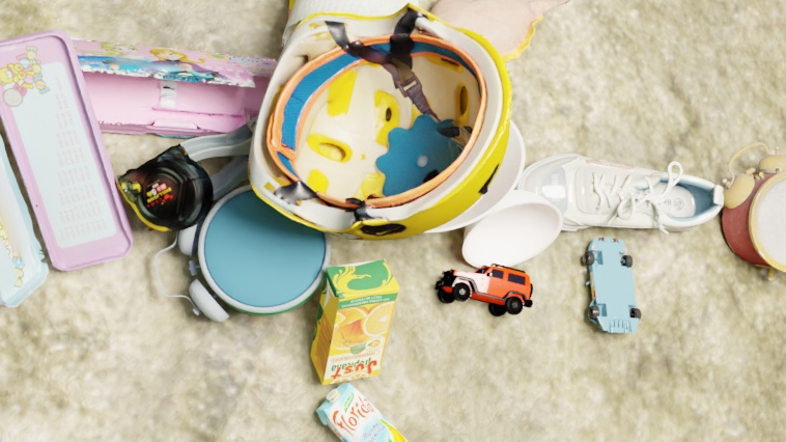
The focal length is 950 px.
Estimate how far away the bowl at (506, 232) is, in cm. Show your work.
Opposite edges: (471, 265), (549, 202)
Real size ≈ 10.5 cm
Size in pixels = √((549 - 471)² + (265 - 202)²) = 100 px
Distance from the camera = focal length · real size / size in pixels = 950 · 10.5 / 100 = 99.8 cm
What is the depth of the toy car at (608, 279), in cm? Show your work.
Opposite edges: (606, 237), (614, 333)
Real size ≈ 10.7 cm
Size in pixels = √((614 - 606)² + (333 - 237)²) = 96 px
Distance from the camera = focal length · real size / size in pixels = 950 · 10.7 / 96 = 105.9 cm
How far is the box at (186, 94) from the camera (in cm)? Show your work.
Opposite edges: (75, 49), (274, 68)
Real size ≈ 18.9 cm
Size in pixels = √((274 - 75)² + (68 - 49)²) = 200 px
Distance from the camera = focal length · real size / size in pixels = 950 · 18.9 / 200 = 89.8 cm
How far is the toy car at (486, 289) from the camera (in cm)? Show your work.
Opposite edges: (435, 290), (532, 290)
Real size ≈ 10.1 cm
Size in pixels = 532 - 435 = 97 px
Distance from the camera = focal length · real size / size in pixels = 950 · 10.1 / 97 = 98.9 cm
